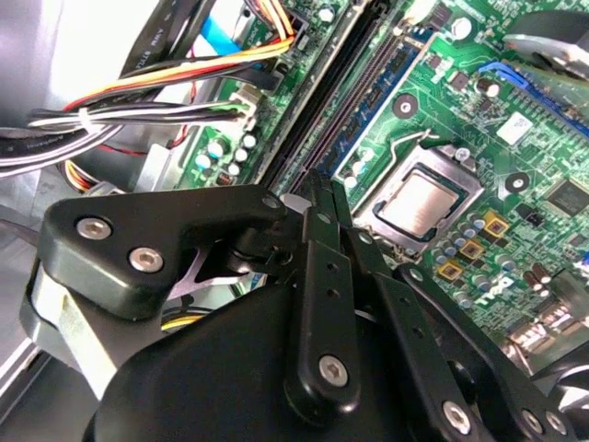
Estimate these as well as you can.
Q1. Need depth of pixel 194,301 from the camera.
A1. I'd say 266 millimeters.

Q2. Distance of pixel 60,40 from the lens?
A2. Depth: 187 millimeters.

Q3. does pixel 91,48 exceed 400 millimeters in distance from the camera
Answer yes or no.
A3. No.

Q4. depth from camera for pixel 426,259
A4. 218 millimeters from the camera.

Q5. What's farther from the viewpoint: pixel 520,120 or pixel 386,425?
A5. Pixel 520,120 is more distant.

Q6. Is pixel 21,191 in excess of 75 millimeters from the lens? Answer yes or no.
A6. Yes.

